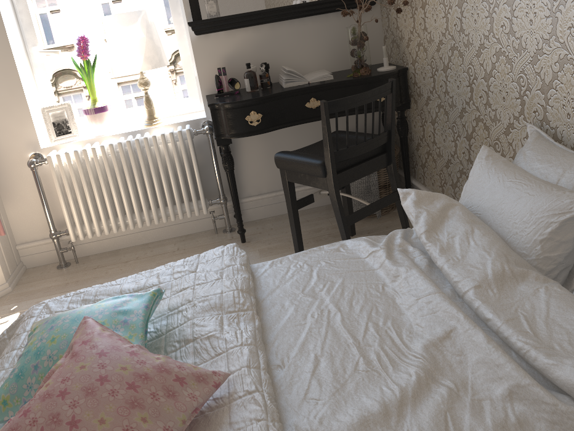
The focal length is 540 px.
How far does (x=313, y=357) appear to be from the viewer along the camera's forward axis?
4.21 ft

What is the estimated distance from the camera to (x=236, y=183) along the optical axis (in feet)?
9.88

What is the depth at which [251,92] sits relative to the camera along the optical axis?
2948 millimetres

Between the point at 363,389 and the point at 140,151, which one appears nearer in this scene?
the point at 363,389

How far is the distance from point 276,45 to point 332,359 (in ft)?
7.36

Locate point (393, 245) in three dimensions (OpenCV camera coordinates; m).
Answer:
(0.33, 0.09, 1.70)

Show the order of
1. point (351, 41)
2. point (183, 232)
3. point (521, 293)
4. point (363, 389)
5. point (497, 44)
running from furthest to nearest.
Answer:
point (183, 232) → point (351, 41) → point (497, 44) → point (521, 293) → point (363, 389)

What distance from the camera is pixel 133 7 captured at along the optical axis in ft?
10.2

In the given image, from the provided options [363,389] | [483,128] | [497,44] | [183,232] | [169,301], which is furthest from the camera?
[183,232]

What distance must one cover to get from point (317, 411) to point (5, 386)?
2.18 ft

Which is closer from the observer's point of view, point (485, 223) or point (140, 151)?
point (485, 223)

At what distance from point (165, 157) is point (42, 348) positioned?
208 centimetres

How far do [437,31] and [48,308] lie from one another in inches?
77.7

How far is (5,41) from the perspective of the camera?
9.31 ft

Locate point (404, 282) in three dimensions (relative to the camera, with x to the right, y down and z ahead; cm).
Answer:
(31, 18, 147)

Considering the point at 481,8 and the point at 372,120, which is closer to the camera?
the point at 481,8

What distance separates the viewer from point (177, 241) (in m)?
3.31

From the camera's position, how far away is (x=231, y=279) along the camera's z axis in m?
1.54

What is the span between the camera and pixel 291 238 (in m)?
3.09

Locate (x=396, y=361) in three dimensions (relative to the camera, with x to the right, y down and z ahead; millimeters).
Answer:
(241, 318, 1227)

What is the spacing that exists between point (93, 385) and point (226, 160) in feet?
6.58

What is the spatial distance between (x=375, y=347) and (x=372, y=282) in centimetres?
30

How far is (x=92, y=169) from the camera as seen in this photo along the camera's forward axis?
3.00 m
